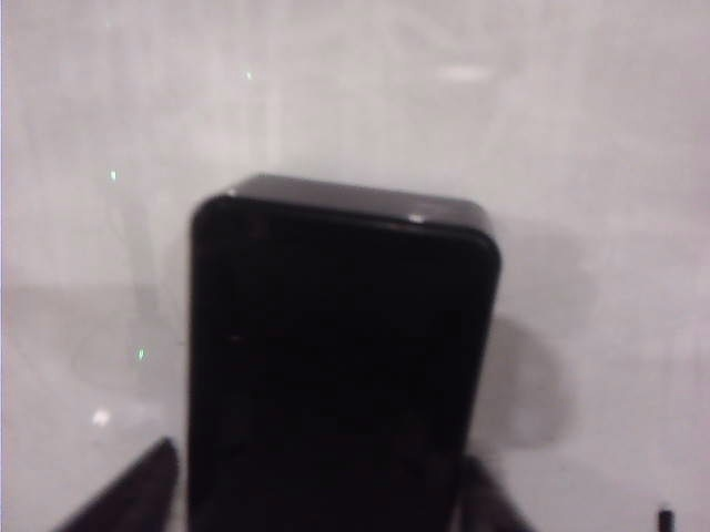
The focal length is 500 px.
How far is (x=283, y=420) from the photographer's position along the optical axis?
107 mm

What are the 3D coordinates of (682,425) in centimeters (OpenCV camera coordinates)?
(7.3, 3.6, 11.4)

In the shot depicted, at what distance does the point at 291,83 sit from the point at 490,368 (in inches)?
2.93

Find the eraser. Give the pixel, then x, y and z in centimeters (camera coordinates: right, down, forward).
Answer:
(338,355), at (-0.5, 1.8, 10.2)

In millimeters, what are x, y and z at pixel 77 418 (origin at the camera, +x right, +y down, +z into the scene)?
(-73, 40, 130)

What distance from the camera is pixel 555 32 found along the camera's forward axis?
0.308 ft

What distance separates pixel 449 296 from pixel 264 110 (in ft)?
0.172

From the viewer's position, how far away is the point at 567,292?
10.7 cm

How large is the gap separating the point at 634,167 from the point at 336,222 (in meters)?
0.059

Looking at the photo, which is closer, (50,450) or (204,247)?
(204,247)

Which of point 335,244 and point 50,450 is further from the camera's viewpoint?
point 50,450

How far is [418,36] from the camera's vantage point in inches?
3.77

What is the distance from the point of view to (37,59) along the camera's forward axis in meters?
0.106

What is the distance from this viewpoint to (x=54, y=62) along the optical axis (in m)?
0.105

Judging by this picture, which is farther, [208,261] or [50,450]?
[50,450]

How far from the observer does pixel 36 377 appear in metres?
0.128

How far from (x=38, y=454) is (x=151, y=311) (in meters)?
0.057

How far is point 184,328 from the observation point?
0.394 feet
